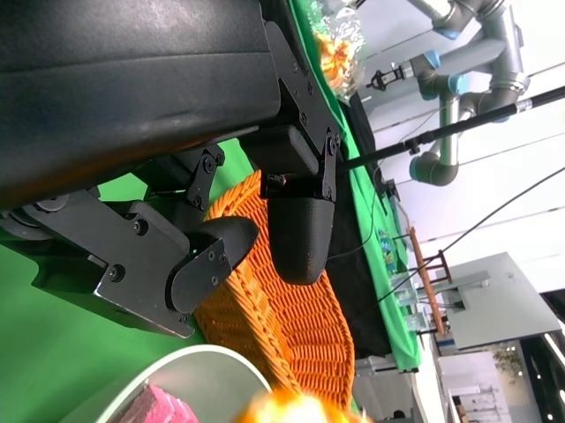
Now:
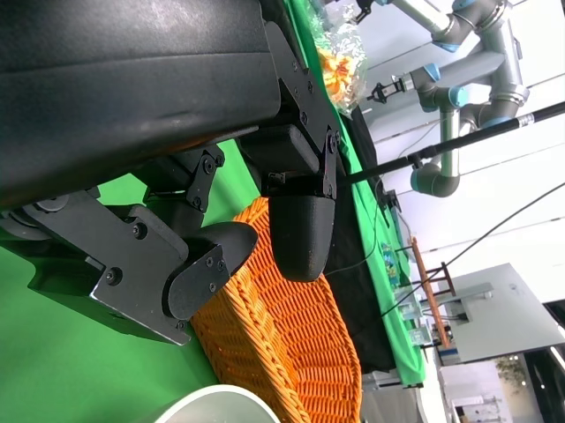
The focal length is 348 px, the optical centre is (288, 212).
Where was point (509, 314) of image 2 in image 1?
[505, 302]
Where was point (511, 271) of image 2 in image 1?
[508, 260]
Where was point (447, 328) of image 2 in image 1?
[444, 318]
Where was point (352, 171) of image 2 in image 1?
[350, 157]
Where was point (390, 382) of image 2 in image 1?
[386, 367]
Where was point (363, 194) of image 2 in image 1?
[361, 181]
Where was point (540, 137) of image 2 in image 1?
[538, 127]
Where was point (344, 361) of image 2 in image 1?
[338, 340]
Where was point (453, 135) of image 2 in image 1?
[452, 122]
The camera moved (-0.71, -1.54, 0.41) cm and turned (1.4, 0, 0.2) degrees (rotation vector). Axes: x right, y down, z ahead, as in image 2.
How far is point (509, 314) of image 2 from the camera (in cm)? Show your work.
Same point in image 1: (505, 302)
Lens distortion: small
Without the rotation = (505, 302) rotated by (-1.4, 0, -0.2) degrees = (507, 310)
Disparity in y = 310 - 314 = -4 px, too small to triangulate
Estimated depth ≈ 132.2 cm
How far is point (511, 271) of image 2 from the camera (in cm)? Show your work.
Same point in image 1: (508, 260)
Lens distortion: small
Without the rotation = (508, 260) rotated by (-1.4, 0, -0.2) degrees = (509, 268)
Disparity in y = 268 - 271 = -3 px, too small to triangulate
Estimated depth ≈ 150.8 cm
